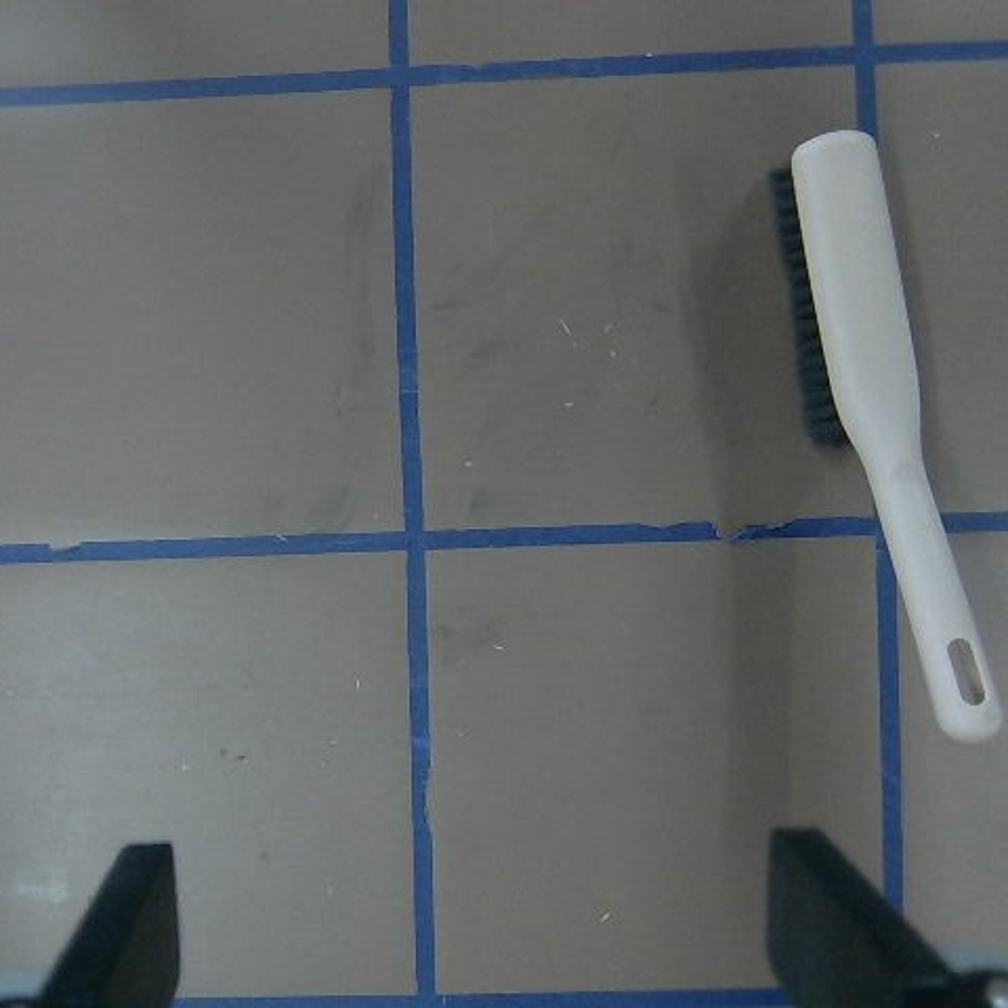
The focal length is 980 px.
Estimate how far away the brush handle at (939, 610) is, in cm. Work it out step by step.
Real size ~ 12.0 cm
Edges: (898, 465), (976, 740)
Size in pixels = sqrt((976 - 898)**2 + (740 - 465)**2) = 286 px
Distance = focal length * real size / size in pixels = 980 * 12.0 / 286 = 41.1 cm
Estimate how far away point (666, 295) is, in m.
0.492
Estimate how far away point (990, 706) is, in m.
0.402
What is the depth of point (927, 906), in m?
0.488
